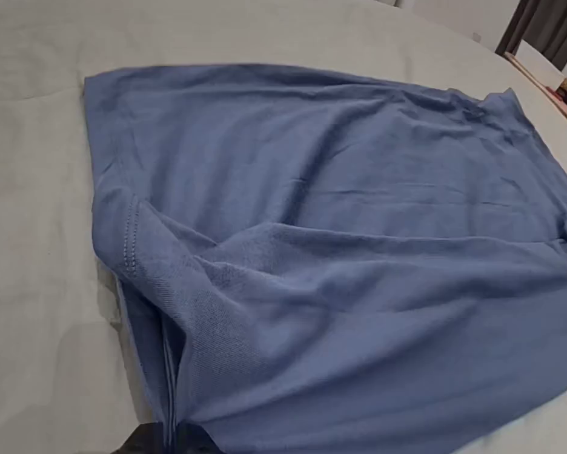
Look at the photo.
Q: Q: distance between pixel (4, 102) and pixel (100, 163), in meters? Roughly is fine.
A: 0.15
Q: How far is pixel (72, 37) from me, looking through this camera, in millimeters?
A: 344
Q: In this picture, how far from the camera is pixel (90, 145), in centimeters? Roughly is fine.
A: 22
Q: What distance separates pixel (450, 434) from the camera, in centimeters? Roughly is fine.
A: 18
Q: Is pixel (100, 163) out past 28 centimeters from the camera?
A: no
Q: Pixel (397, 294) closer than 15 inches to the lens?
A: yes
